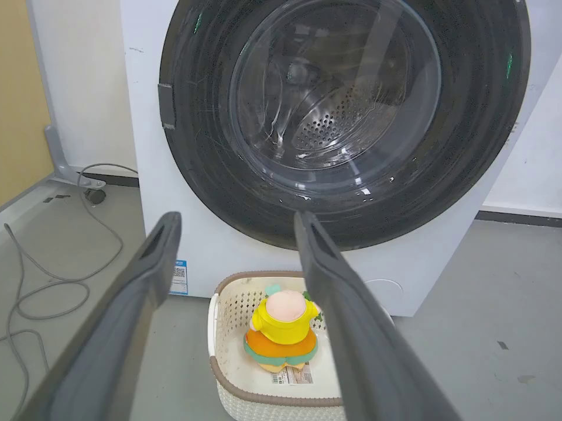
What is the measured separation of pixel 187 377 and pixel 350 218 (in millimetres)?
430

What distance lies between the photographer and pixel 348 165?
53.4 cm

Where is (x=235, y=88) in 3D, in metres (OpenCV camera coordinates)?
(-0.070, -0.187, 0.428)

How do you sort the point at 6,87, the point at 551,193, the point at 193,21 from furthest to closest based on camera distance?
the point at 551,193, the point at 6,87, the point at 193,21

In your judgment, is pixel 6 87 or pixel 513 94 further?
pixel 6 87

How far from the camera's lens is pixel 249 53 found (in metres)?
0.402

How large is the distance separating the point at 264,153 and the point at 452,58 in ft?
0.979

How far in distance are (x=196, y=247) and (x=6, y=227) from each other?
0.672 m

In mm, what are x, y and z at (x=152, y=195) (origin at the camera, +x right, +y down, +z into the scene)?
(-236, -27, 502)

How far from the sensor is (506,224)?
3.936 feet

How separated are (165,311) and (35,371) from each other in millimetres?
268

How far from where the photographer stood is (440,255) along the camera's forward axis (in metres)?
0.602

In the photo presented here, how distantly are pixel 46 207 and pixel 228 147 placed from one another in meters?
0.878

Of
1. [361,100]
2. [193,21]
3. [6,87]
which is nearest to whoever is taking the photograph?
[193,21]

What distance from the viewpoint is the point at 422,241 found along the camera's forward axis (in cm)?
58.0

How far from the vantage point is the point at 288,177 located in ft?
1.732

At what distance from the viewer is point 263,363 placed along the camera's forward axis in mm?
556

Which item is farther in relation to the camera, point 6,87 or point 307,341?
point 6,87

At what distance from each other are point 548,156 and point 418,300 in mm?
844

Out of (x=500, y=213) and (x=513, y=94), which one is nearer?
(x=513, y=94)

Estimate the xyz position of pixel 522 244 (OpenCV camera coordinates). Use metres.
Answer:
(0.852, 0.119, 1.095)

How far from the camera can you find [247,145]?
48.4 centimetres

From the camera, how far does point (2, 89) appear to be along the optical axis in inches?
27.21
